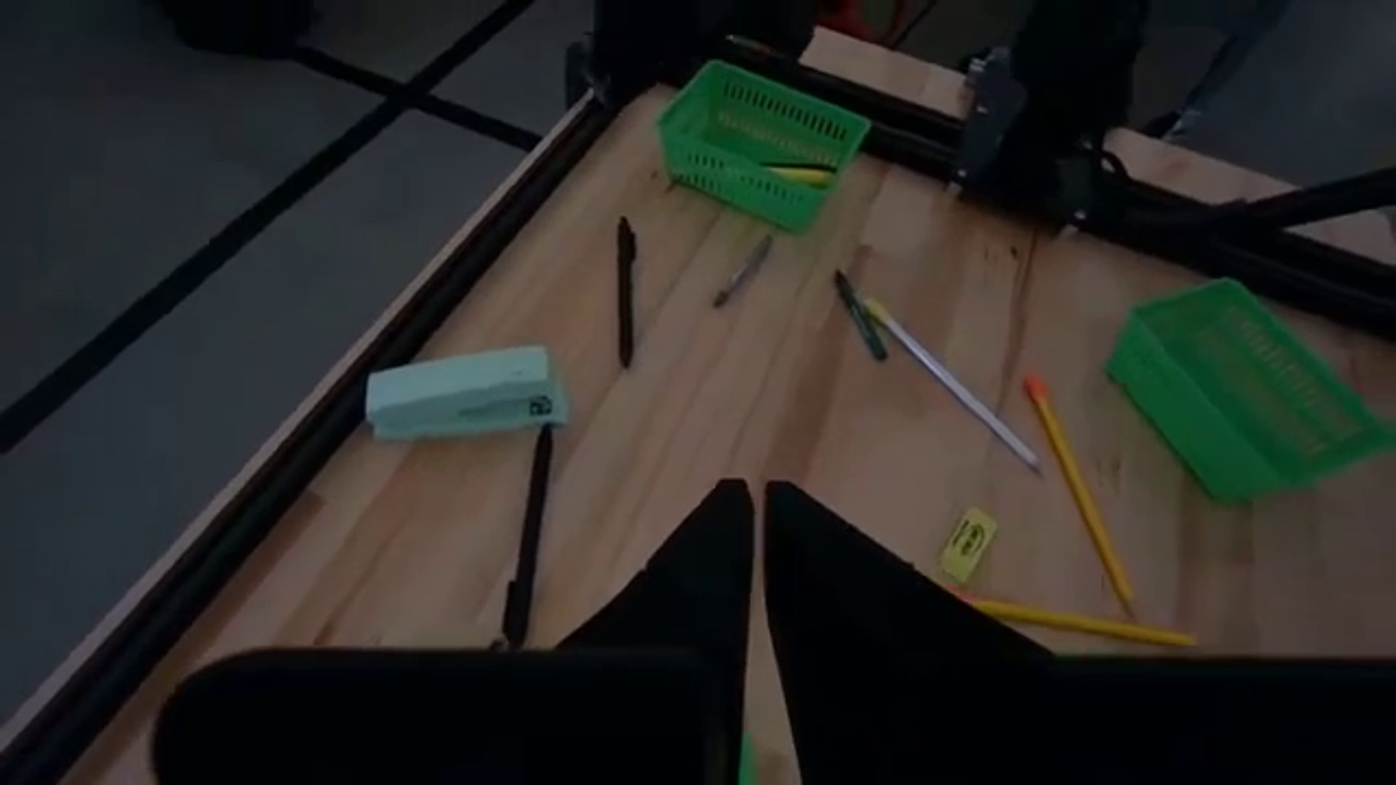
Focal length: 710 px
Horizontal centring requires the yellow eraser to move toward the left.
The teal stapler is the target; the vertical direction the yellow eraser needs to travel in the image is up.
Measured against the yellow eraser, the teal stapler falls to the left in the image.
